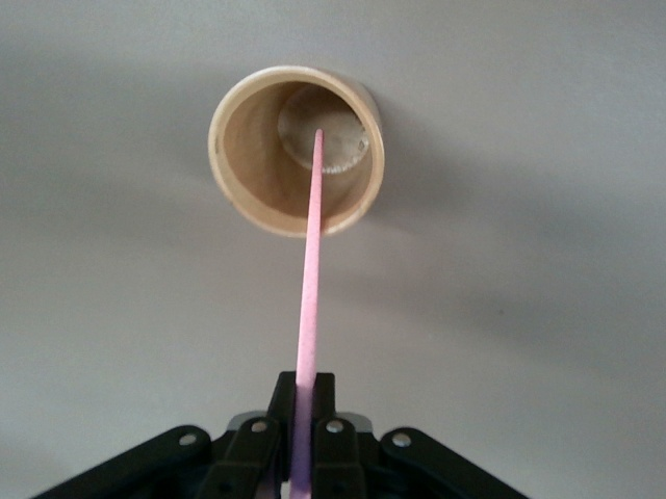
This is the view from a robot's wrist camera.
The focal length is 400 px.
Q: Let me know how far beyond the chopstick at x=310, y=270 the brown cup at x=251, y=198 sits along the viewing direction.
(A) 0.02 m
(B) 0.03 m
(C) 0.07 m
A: B
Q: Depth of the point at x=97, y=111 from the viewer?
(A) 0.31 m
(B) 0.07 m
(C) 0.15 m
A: A
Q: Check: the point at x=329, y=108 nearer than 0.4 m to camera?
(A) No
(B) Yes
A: B
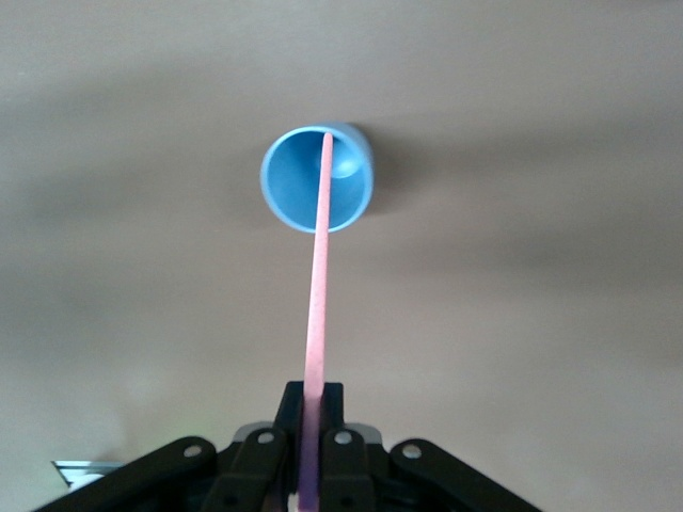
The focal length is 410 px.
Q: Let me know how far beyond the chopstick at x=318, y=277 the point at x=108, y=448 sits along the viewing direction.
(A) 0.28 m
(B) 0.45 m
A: B
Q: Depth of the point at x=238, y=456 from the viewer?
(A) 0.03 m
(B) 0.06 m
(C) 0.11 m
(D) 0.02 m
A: C
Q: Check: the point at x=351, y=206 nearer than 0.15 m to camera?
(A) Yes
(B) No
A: B
